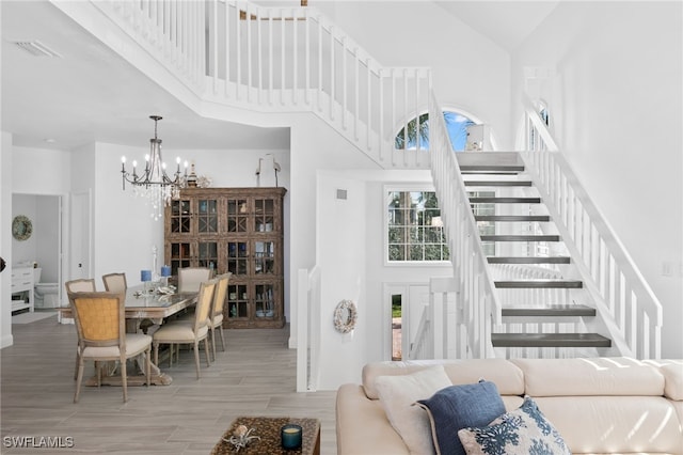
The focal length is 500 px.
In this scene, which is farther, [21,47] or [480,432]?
[21,47]

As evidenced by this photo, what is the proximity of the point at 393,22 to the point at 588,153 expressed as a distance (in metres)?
4.20

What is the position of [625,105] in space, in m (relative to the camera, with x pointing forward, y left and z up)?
(4.40, -2.49, 1.07)

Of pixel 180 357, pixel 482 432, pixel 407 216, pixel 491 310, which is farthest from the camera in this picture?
pixel 407 216

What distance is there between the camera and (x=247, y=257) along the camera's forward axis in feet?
25.3

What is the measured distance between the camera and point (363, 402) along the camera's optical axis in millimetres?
2480

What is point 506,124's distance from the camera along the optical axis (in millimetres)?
7902

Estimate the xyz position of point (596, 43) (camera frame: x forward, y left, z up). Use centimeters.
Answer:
(500, -253, 183)

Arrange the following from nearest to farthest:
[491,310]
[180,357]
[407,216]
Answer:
[491,310], [180,357], [407,216]

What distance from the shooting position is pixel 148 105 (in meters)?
5.31

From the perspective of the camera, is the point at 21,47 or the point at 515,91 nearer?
the point at 21,47

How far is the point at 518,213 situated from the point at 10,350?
678 cm

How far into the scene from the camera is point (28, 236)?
9453mm

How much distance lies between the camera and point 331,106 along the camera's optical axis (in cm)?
636

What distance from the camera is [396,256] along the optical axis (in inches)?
287

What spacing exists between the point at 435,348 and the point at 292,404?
1.29 metres

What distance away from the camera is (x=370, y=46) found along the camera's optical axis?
8.05m

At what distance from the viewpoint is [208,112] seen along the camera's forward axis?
5879 millimetres

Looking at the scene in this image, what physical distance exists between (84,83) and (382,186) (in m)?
3.98

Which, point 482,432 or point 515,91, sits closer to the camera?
point 482,432

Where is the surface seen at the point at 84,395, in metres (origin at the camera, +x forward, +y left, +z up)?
(4.48, 2.29, -1.50)

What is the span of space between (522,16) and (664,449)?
5.83 metres

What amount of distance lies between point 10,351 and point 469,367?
5893 millimetres
